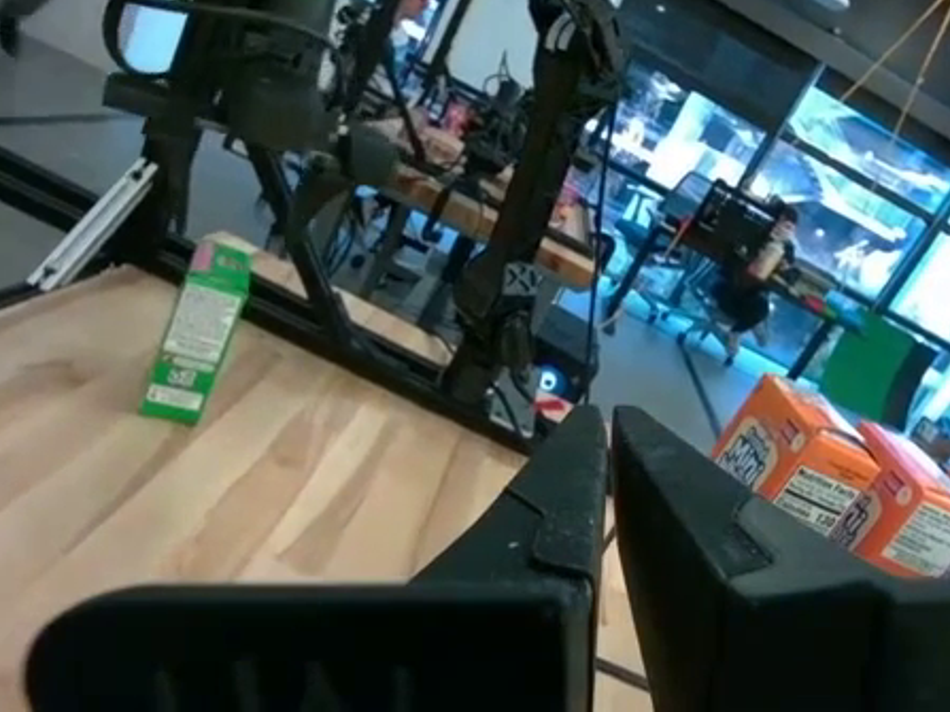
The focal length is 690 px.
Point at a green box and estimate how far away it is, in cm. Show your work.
Pixel: (207, 311)
Edges: (168, 419), (230, 247)
Size in pixels = √((230 - 168)² + (419 - 247)²) = 183 px
True size ≈ 13.7 cm
Distance from the camera = focal length × true size / size in pixels = 690 × 13.7 / 183 = 51.7 cm
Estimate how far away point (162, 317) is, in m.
0.640
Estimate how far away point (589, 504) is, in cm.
7.2
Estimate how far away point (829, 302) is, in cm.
448.7
